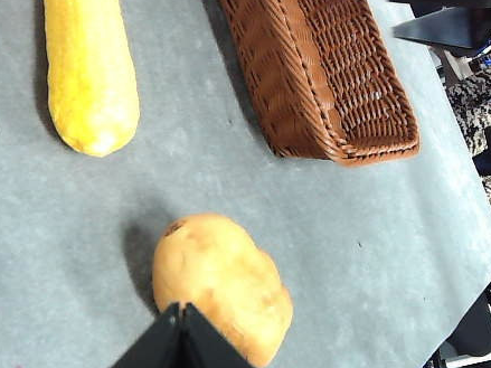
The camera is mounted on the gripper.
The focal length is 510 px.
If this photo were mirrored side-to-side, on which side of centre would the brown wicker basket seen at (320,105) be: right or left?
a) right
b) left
b
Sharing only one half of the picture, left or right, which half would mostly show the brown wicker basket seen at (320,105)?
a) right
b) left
a
